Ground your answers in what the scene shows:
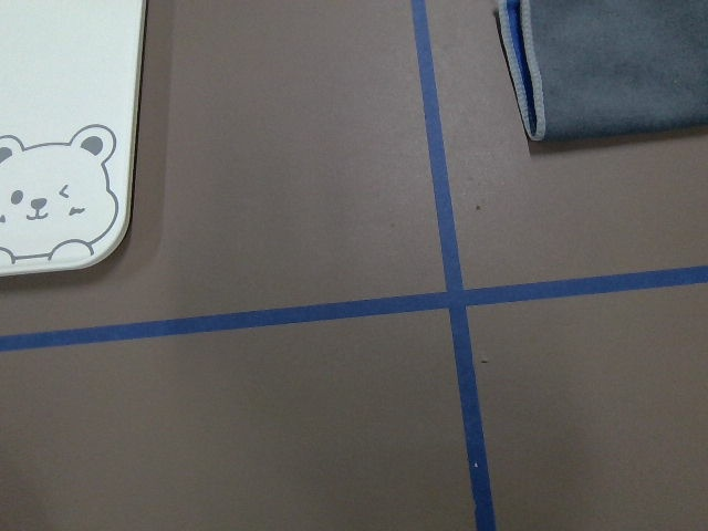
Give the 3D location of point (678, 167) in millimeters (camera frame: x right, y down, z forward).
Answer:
(200, -60, 316)

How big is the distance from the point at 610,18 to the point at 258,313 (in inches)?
11.85

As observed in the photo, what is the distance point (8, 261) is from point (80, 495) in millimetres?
161

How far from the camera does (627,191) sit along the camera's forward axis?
315 mm

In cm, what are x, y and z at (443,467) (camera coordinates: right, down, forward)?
(4.8, 11.2, 28.2)

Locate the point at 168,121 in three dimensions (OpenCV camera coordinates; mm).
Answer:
(-133, -102, 365)

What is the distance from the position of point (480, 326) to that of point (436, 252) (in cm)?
5.2

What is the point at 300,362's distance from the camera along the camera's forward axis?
30.7 cm

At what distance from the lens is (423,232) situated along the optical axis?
0.32m

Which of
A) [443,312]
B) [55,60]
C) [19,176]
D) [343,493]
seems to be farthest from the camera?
[55,60]

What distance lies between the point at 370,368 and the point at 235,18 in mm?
279

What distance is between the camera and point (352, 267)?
320 mm

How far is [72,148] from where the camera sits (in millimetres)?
365

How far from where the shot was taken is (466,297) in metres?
0.31

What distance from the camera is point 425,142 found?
33.9cm

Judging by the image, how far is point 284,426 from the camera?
29.7 cm

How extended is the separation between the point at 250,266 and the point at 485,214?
5.98 inches

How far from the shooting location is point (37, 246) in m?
0.34

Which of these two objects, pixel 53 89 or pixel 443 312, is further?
pixel 53 89

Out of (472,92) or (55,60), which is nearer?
(472,92)

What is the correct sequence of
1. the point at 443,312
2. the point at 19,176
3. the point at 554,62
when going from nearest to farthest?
the point at 443,312, the point at 554,62, the point at 19,176

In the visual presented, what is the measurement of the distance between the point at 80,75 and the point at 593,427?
1.383 feet

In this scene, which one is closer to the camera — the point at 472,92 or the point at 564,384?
the point at 564,384
